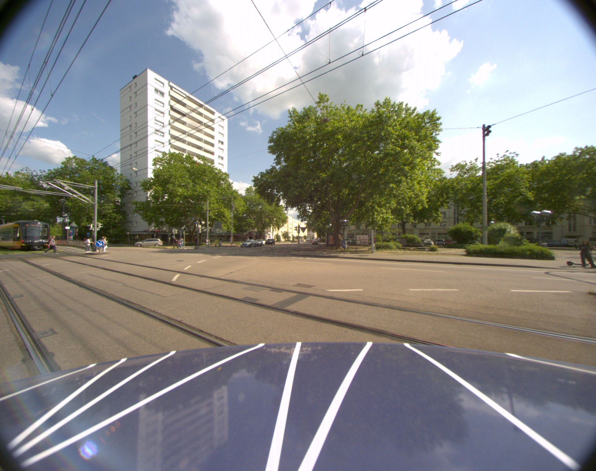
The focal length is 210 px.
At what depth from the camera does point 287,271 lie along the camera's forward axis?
10727mm

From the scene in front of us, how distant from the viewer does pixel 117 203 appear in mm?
56970

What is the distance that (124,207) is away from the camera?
203ft

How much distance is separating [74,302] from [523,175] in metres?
51.8

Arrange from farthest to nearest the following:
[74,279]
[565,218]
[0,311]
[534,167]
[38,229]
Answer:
[565,218], [534,167], [38,229], [74,279], [0,311]

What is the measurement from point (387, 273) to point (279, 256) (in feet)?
36.5

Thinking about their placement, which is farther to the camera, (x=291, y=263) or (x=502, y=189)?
(x=502, y=189)

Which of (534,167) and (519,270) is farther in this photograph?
(534,167)

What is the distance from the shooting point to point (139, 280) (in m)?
8.40

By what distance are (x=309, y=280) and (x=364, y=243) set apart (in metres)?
17.1

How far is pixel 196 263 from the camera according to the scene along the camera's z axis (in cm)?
1451

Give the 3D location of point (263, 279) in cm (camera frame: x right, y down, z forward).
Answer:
(-142, 168, 840)

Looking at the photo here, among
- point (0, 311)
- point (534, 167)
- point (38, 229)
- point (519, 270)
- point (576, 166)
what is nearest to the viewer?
point (0, 311)

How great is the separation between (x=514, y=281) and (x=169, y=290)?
1332 centimetres

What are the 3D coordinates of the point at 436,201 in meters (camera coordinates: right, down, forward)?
(30.15, -7.98, 45.94)

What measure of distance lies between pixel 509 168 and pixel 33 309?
5816cm

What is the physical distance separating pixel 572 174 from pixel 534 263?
34.9m

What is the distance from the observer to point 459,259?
1694 cm

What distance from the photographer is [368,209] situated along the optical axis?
36.3 meters

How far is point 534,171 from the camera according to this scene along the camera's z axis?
121ft

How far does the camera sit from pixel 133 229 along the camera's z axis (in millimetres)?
59126

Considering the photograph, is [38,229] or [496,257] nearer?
[496,257]

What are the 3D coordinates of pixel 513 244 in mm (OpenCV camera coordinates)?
(17796, 569, 17404)
